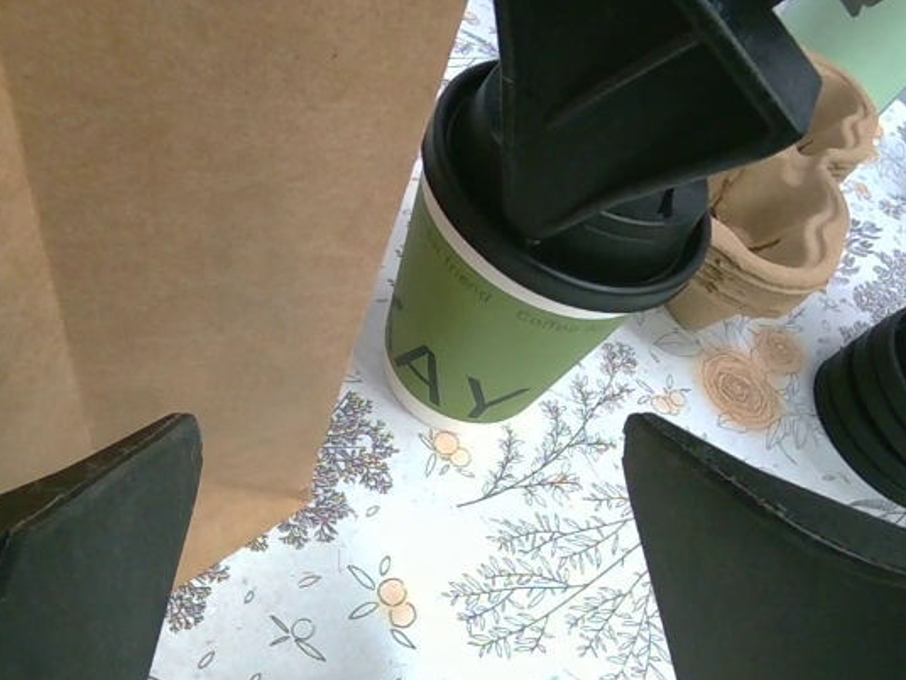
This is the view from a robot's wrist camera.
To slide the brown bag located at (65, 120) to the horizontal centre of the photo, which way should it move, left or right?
Right

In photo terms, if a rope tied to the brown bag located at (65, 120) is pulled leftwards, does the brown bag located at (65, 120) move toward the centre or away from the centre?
Away from the centre

